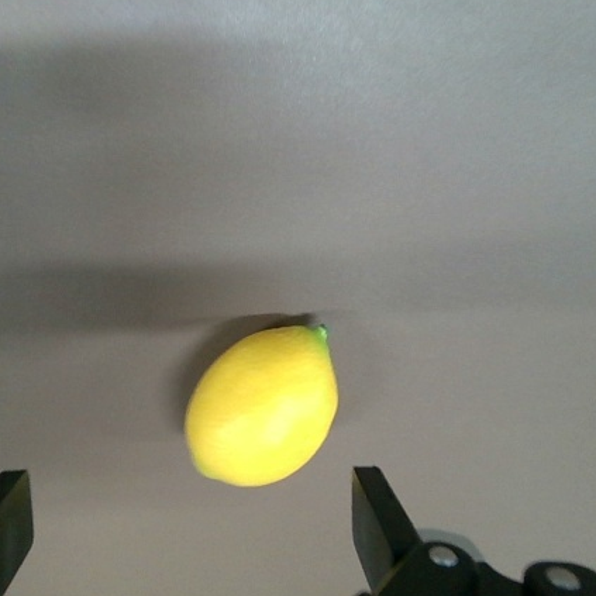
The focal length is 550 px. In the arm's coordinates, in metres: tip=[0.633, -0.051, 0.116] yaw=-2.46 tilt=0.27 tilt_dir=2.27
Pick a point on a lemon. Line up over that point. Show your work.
Lemon: pixel (264, 402)
Going straight down, the gripper lands at: (202, 321)
Offset right in the image ≈ 0.026 m
Offset up in the image ≈ -0.012 m
Image right, in the arm's axes = (cos(yaw), sin(yaw)) = (cos(-2.46), sin(-2.46)) = (-0.777, -0.630)
Image up, in the arm's axes = (-sin(yaw), cos(yaw)) = (0.630, -0.777)
Move = offset right × image right + offset up × image up = 0.026 × (-0.777, -0.630) + (-0.012) × (0.630, -0.777) = (-0.028, -0.007) m
Target = tip + move = (0.633, -0.051) + (-0.028, -0.007) = (0.605, -0.058) m
Distance to move = √((-0.028)² + (-0.007)²) = 0.029 m
Lined up to begin with (within 0.02 m)? 0.029 ≥ 0.02, so no
